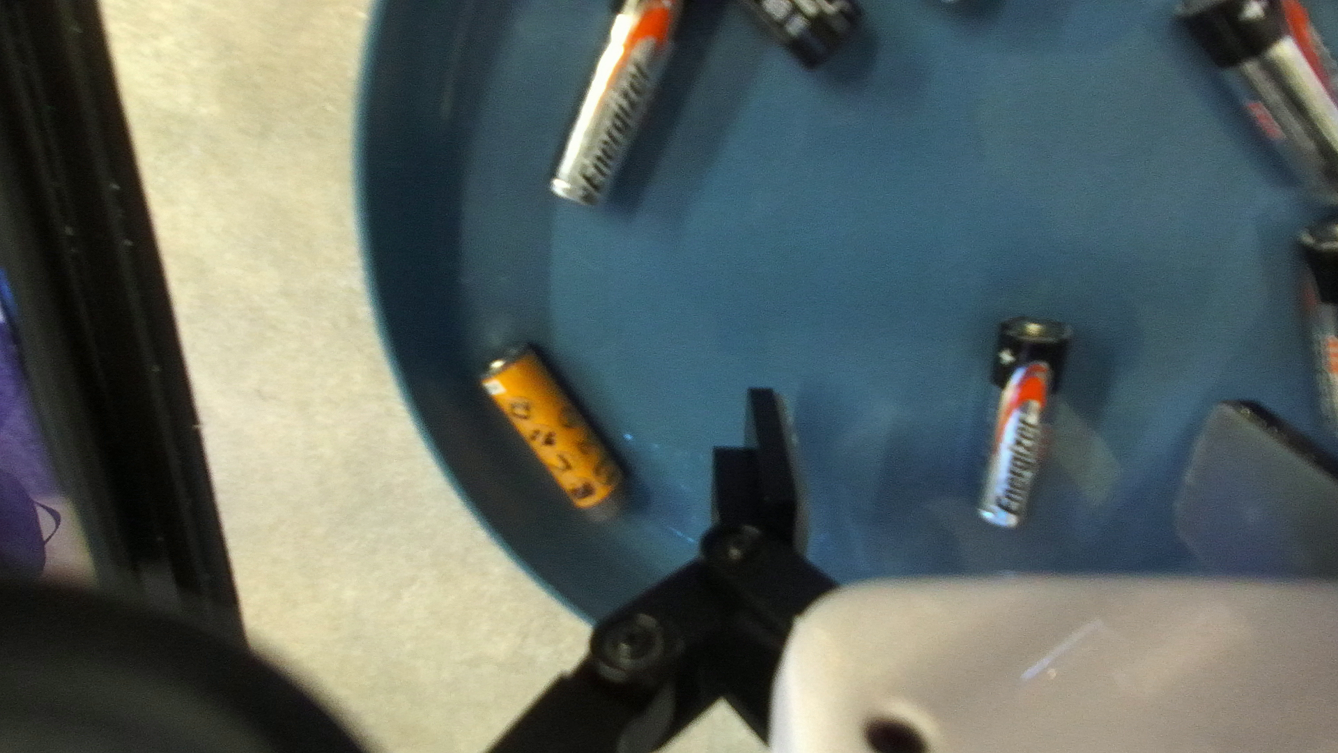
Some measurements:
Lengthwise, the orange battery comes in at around 4 cm.
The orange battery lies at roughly 18 cm from the camera.
